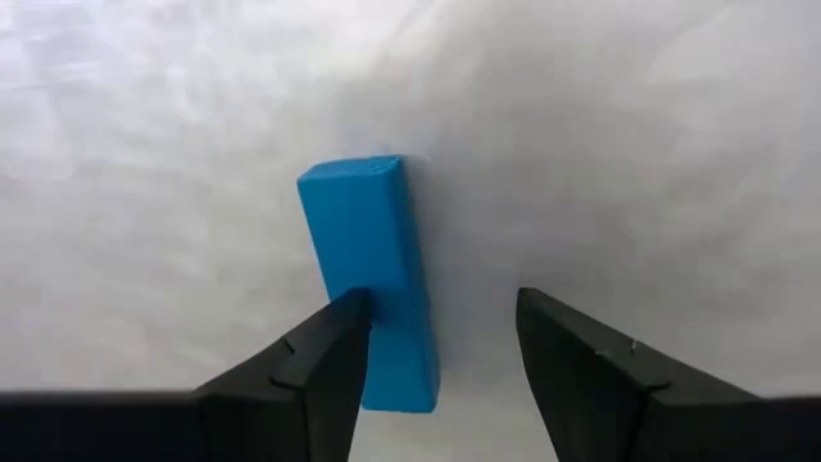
Query: In which direction and by how much should the end effector translate sideways to align with the blue block in cm? Round it.
Result: 2 cm left
Query: Tell me the distance from the viewpoint to the blue block. Measure in cm. Round it.
Result: roughly 9 cm
